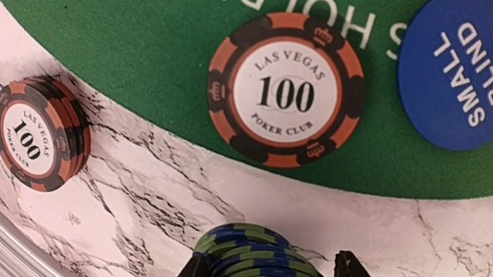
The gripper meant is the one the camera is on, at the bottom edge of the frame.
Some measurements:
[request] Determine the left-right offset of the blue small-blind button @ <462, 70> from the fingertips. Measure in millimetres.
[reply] Right by 55 mm.
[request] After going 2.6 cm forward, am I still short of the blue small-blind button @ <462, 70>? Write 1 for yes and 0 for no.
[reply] 0
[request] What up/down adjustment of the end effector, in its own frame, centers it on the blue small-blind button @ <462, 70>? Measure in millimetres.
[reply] Up by 63 mm.
